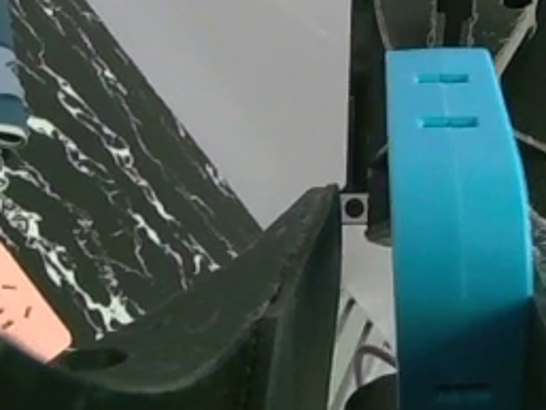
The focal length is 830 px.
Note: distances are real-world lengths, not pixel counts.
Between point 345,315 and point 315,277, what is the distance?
0.715 m

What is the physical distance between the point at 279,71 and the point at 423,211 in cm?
70.9

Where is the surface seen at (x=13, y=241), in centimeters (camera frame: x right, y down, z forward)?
(-15.5, 2.0, 54.8)

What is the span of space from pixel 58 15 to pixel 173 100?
0.482 feet

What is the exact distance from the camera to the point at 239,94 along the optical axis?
2.692 feet

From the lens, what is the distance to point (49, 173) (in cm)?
61.1

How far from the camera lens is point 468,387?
0.356 ft

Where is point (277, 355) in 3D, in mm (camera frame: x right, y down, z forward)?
(1, 16, 92)

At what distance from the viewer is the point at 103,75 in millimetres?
735

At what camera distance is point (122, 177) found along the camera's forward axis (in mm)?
674

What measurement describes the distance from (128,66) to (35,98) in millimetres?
152

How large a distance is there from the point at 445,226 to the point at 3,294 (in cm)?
31.3

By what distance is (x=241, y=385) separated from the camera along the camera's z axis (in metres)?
0.079

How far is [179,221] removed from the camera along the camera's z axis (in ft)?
2.312

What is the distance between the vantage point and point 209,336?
0.088 metres

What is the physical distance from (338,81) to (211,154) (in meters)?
0.148

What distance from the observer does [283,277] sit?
0.106 m

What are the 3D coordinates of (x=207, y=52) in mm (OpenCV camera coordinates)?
(-62, -149, 817)
